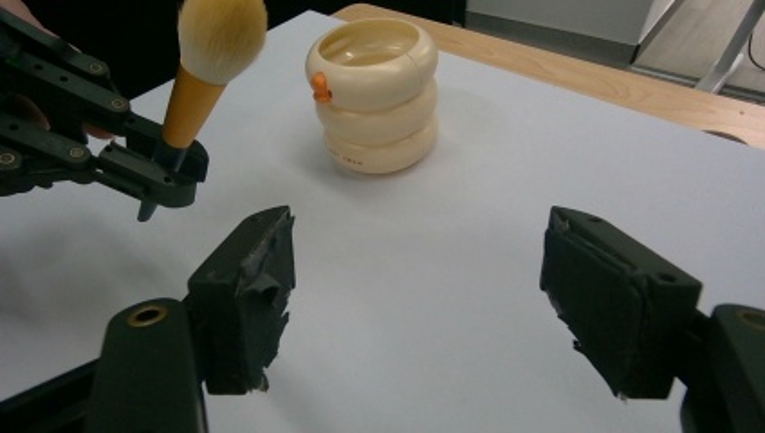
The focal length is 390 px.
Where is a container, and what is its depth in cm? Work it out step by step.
Pixel: (370, 94)
Edge pixels: (314, 96), (435, 96)
Apparent size = 435 - 314 = 121 px
Actual size ≈ 9.3 cm
Depth = focal length × actual size / apparent size = 390 × 9.3 / 121 = 30.0 cm
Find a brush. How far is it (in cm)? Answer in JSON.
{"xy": [202, 69], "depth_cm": 12.5}
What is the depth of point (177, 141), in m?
0.163
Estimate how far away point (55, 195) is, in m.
0.368
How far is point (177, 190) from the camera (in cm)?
17.9
